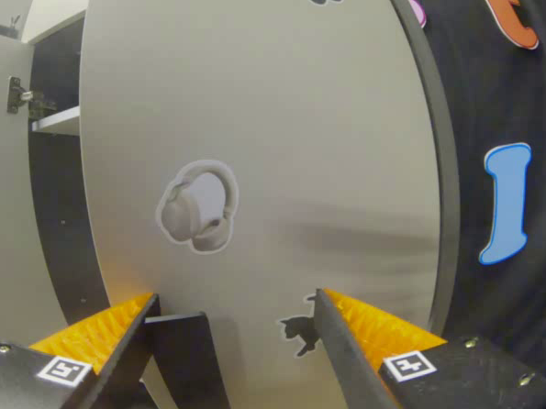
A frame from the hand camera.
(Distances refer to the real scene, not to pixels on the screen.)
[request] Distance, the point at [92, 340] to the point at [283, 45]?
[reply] 197 mm.
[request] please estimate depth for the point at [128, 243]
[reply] 146 mm.
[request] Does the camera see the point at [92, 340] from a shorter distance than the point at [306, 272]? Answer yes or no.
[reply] Yes.
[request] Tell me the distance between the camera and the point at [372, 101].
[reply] 163 mm.
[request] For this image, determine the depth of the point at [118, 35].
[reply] 130 mm.
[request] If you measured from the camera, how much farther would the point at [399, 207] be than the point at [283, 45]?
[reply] 23 mm.
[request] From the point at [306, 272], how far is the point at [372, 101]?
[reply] 122 mm.
